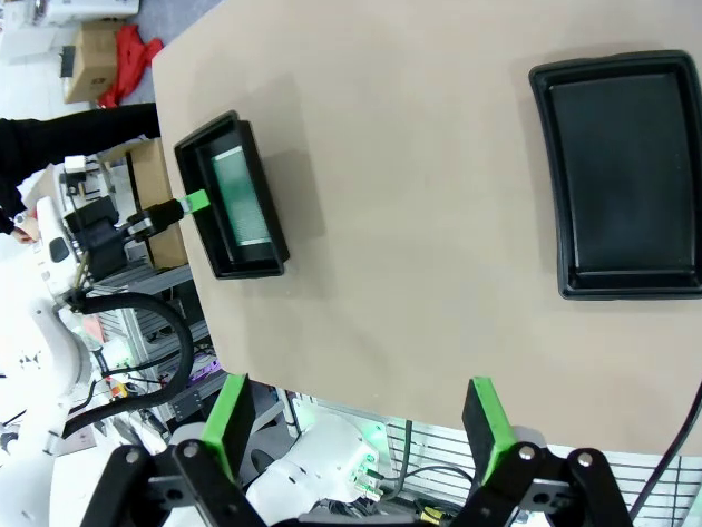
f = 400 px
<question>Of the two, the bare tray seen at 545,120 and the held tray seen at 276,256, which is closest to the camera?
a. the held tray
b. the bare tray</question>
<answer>b</answer>
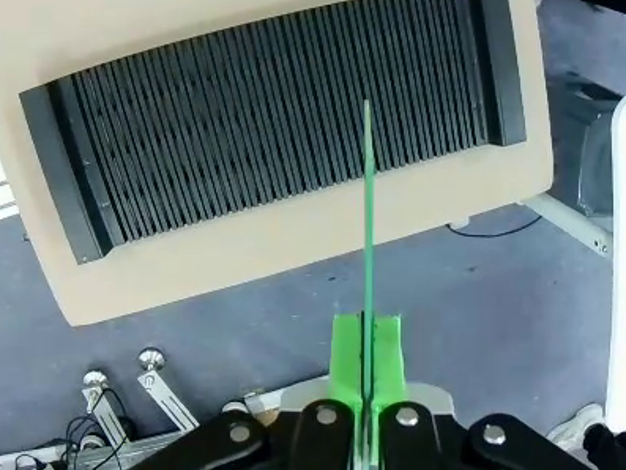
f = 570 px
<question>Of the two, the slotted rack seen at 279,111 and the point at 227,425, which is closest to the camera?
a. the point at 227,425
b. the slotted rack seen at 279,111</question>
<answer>a</answer>
